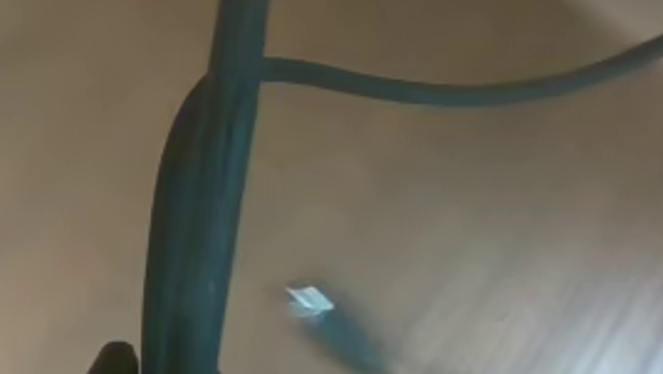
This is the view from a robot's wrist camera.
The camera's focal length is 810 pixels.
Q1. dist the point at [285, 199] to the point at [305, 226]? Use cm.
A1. About 1.4 cm, straight-line.

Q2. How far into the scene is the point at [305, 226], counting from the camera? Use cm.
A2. Looks like 34.2 cm.

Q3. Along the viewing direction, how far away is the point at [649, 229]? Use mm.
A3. It's roughly 375 mm from the lens.

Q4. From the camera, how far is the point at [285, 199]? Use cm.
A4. That's 34.1 cm.

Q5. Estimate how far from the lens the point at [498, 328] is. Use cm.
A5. Around 35.6 cm.

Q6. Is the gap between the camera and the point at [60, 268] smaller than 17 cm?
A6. No.

